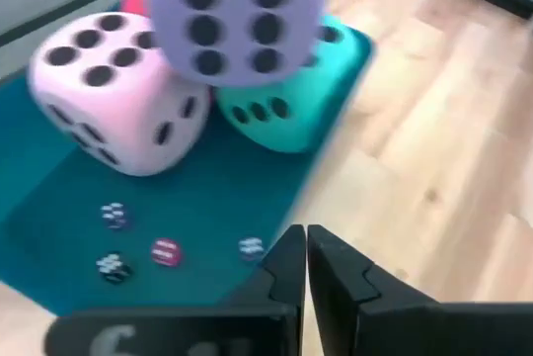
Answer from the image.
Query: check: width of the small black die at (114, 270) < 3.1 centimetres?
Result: yes
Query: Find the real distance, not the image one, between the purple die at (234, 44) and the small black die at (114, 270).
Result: 14.9 centimetres
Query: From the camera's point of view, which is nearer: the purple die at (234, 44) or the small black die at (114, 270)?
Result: the purple die
